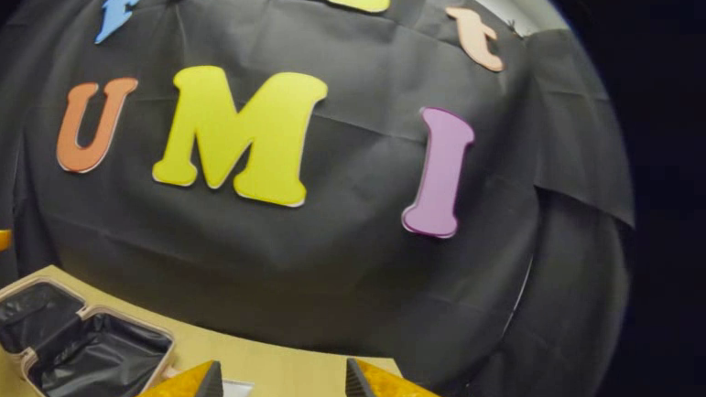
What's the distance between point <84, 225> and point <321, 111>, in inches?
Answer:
27.7 inches
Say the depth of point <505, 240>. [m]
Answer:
0.761 meters
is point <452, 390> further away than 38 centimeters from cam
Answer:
Yep
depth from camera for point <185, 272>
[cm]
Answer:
60.6 centimeters
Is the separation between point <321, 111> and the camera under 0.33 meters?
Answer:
Nope
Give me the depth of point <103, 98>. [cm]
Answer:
58.2 centimeters
